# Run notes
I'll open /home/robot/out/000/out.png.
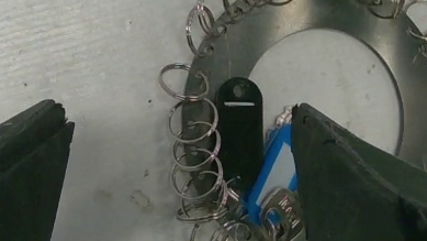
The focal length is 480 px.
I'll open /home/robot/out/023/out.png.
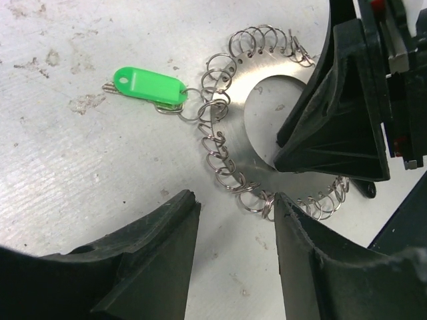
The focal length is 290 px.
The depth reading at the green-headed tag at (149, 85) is 7.5 inches.
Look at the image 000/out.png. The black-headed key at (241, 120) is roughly 0.8 inches across.
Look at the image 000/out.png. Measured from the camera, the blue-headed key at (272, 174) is 8.4 inches away.
